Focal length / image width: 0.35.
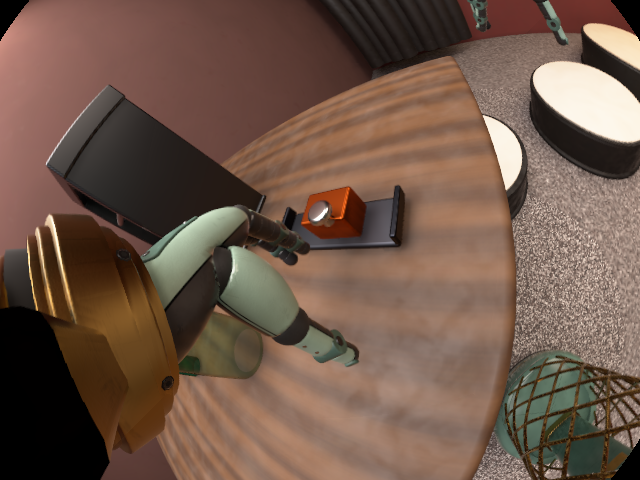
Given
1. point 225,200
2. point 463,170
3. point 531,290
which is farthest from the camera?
point 531,290

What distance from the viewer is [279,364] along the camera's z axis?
211 mm

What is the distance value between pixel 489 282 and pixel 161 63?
3.795 feet

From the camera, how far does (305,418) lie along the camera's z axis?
164 mm

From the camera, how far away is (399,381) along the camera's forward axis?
5.44 inches

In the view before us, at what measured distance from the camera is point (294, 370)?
197mm

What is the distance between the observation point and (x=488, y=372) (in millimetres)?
102

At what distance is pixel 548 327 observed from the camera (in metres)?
0.51

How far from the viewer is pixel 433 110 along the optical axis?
9.03 inches

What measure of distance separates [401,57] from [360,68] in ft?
1.61

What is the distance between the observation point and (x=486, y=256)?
0.451 ft

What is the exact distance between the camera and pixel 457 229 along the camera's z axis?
0.16m

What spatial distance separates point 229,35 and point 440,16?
177.9 cm

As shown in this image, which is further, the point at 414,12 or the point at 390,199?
the point at 414,12

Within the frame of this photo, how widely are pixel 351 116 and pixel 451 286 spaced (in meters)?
0.31

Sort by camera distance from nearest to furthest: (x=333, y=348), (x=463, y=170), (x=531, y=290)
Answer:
(x=333, y=348), (x=463, y=170), (x=531, y=290)

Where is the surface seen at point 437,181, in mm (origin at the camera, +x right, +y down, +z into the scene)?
(111, -55, 191)

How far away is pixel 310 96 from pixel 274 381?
152.0 cm

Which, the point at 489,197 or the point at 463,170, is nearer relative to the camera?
the point at 489,197

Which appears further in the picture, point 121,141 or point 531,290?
point 531,290

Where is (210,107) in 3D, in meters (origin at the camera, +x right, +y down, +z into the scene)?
(-0.462, -0.559, 0.768)

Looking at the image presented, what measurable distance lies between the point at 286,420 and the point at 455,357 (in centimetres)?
16.8

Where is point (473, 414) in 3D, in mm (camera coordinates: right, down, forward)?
(101, 115, 94)
